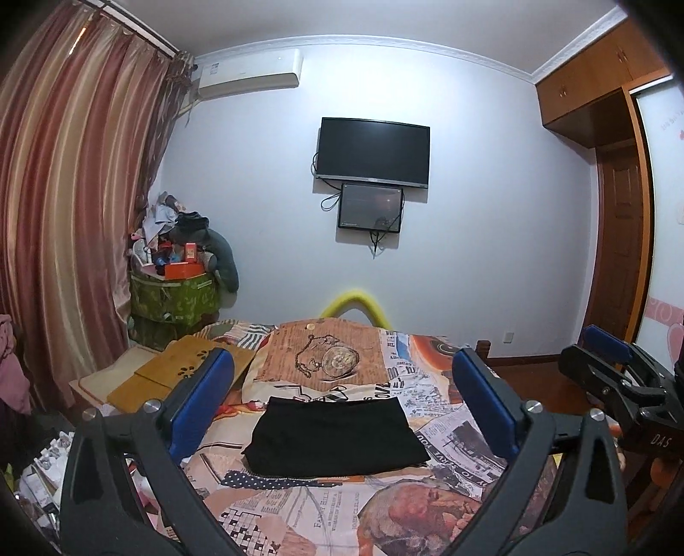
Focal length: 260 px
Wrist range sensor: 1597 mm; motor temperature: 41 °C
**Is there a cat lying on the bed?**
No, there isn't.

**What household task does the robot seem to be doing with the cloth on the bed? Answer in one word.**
Folding

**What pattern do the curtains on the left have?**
The curtains have vertical stripes in reddish and beige tones.

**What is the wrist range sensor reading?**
The wrist range sensor reads 1597 mm.

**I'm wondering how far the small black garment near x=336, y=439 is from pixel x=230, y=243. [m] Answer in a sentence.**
distance from pixel x=230, y=243 to the small black garment near x=336, y=439 is roughly 1.65 m

